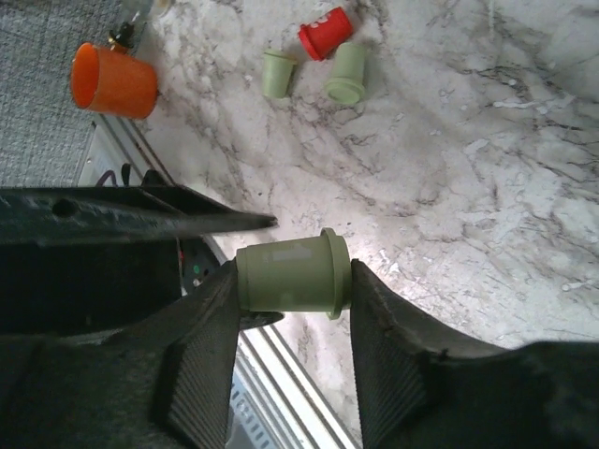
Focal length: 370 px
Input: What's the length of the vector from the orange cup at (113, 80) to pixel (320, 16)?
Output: 28.4 centimetres
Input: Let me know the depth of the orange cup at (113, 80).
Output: 46.7 centimetres
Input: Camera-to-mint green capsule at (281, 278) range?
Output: 13.4 centimetres
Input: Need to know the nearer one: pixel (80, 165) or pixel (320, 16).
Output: Pixel (320, 16)
